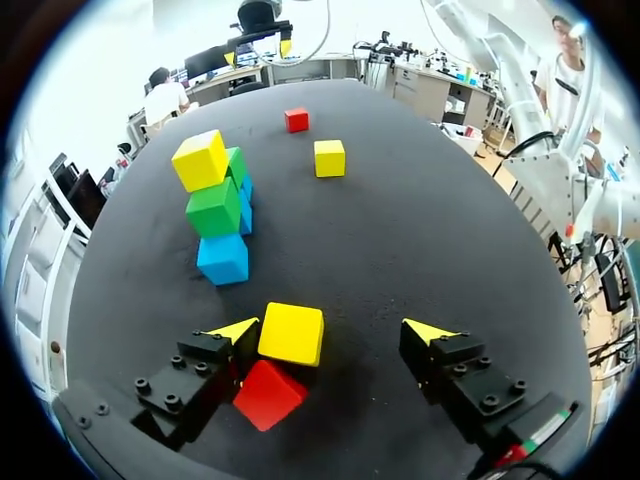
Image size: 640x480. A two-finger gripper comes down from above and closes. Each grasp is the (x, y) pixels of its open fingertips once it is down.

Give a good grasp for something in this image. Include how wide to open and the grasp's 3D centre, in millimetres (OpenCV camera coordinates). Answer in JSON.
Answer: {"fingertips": [[306, 165], [352, 164]], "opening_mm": 52, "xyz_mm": [0, -89, 222]}

